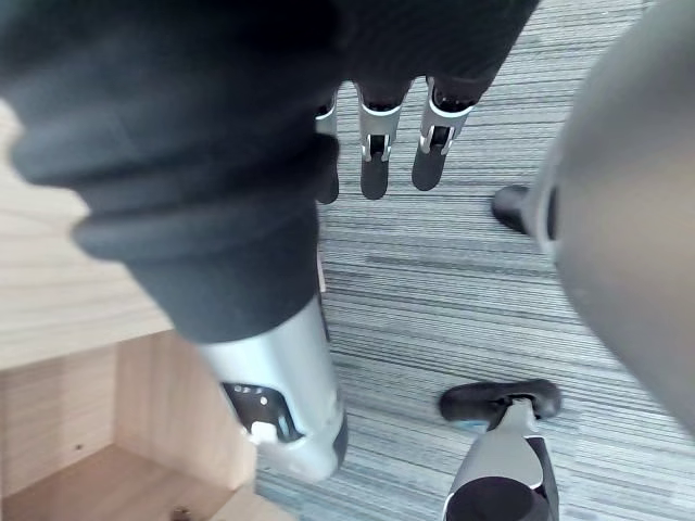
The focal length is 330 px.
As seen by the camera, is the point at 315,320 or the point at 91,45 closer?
the point at 91,45

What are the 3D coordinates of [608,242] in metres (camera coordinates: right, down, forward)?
(0.081, -0.009, 0.099)

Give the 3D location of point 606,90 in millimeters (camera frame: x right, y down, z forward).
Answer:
(81, -55, 99)

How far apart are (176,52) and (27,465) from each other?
896 millimetres

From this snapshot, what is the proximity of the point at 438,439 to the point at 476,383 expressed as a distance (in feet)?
0.418

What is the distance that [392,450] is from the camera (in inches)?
24.86

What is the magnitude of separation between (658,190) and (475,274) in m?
0.508

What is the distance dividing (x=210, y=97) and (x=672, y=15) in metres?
0.119

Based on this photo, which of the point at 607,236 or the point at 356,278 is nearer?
the point at 607,236

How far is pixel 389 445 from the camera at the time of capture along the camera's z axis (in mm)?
633

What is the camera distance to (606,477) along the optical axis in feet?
1.692

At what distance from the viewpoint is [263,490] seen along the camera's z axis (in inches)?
28.69

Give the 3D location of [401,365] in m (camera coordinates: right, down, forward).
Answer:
(0.118, 0.174, 0.619)

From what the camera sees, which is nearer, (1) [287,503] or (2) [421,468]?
(2) [421,468]

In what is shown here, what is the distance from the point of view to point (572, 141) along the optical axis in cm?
11.2

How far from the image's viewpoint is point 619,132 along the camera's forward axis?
0.306 feet

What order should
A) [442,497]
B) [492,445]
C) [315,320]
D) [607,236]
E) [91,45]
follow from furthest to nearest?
1. [442,497]
2. [492,445]
3. [607,236]
4. [315,320]
5. [91,45]

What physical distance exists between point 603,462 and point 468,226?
1.421 ft

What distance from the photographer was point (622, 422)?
506 millimetres

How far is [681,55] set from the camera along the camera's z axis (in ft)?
0.252

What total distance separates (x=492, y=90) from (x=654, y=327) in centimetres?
57.5

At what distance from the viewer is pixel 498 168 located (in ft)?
1.793

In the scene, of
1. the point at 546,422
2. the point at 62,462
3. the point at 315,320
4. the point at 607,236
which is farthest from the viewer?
the point at 62,462
